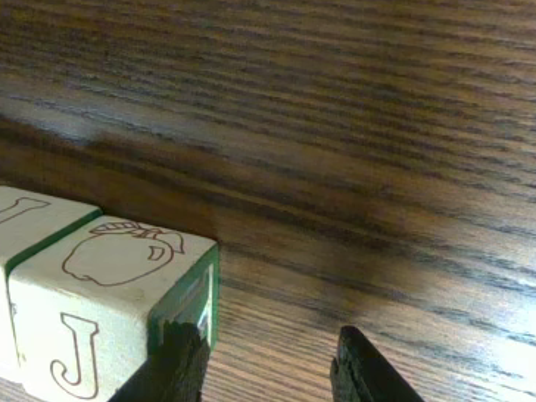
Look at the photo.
To line up on the pale block at (124,279), the camera view shows the gripper should go up.
The lateral shift required before the jaws line up with the pale block at (124,279) is 1.0 inches to the left.
